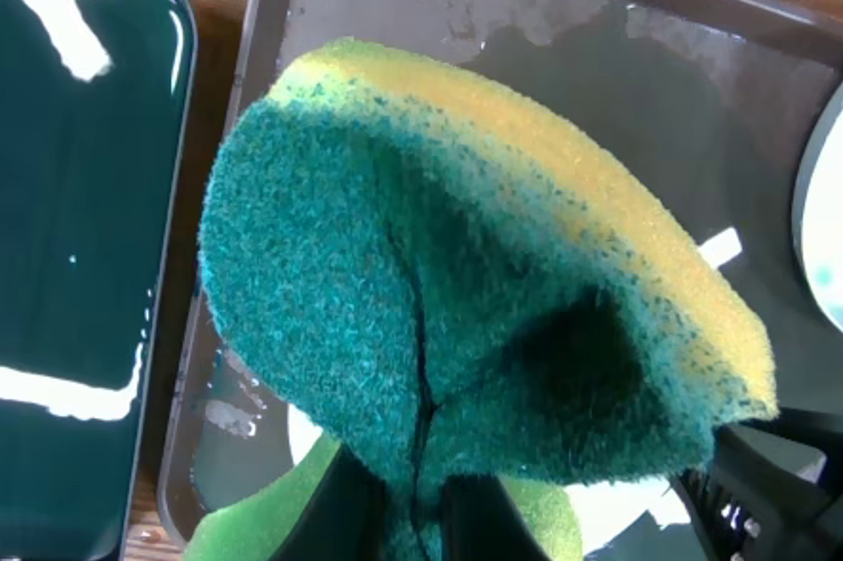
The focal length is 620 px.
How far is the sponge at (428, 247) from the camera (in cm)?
7.3
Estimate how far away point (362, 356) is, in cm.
7.6
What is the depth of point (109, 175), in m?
0.235
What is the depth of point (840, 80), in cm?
26.9
